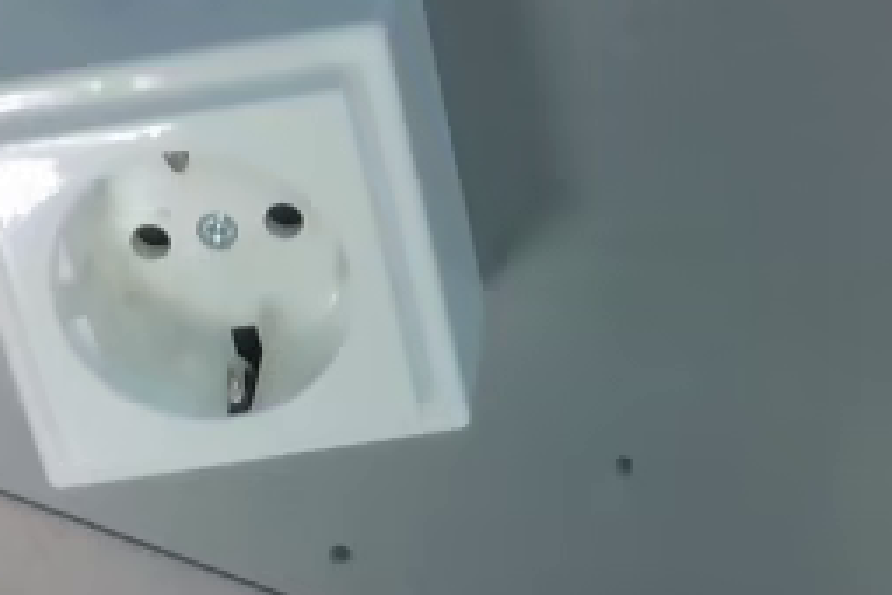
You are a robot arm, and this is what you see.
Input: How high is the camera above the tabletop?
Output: 29.8 cm
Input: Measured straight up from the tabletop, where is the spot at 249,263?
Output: 3.1 cm
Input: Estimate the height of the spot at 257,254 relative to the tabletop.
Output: 3.1 cm
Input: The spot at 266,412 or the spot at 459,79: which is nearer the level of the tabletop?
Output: The spot at 459,79
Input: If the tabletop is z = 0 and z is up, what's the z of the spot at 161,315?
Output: 3.4 cm
